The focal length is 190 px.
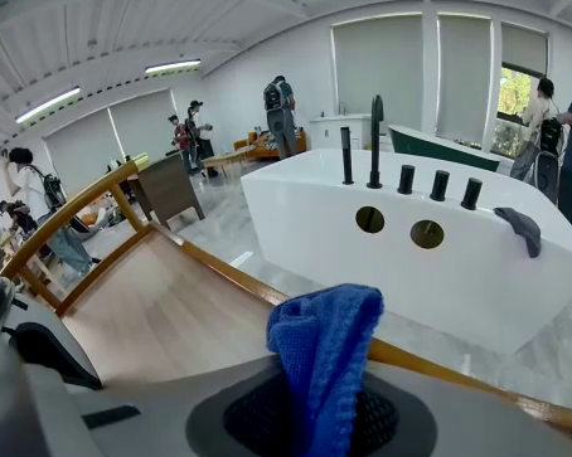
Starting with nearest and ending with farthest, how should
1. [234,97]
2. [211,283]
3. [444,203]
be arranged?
1. [211,283]
2. [444,203]
3. [234,97]

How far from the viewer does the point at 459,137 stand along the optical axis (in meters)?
2.310

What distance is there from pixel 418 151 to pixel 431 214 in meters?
1.711

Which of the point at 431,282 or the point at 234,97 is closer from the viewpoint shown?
the point at 431,282

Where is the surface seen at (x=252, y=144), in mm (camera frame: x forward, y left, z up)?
(4488, 807, 1993)

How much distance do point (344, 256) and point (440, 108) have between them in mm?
3381

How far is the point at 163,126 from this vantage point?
14.766 ft

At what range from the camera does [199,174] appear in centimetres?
446.9

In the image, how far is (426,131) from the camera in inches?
101.40

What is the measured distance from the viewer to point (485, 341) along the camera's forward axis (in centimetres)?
44.7

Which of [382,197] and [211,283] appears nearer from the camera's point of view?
[211,283]

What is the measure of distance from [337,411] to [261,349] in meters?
0.079

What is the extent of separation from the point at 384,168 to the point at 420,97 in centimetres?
293.2

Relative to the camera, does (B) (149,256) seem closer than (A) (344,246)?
Yes

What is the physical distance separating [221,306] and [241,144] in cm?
511.6

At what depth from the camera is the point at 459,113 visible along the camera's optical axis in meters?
2.151

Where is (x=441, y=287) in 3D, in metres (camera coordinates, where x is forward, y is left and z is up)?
(0.540, -0.569, -0.200)

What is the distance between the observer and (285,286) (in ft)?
3.541

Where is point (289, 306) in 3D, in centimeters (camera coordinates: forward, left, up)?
(11.8, -0.1, -5.1)

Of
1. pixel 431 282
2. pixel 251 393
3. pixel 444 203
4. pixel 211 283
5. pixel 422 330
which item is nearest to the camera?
pixel 251 393

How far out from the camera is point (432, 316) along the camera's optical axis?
608 millimetres

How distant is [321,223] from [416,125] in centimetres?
326.8

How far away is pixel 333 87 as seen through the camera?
3.152m
